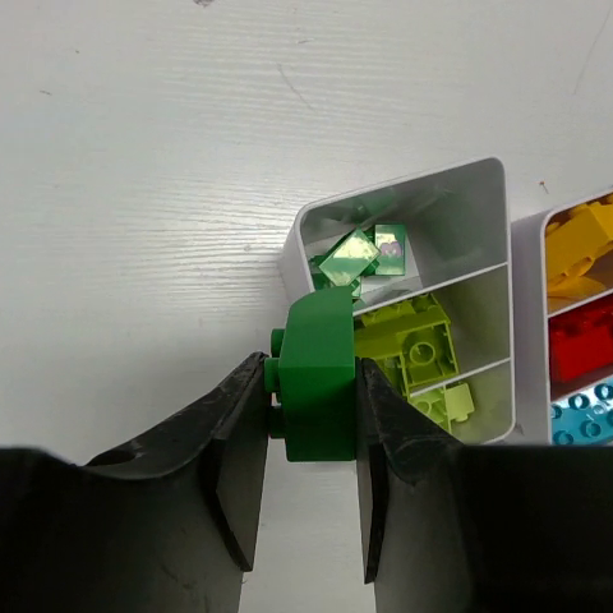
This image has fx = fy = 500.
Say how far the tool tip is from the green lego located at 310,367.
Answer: 17 mm
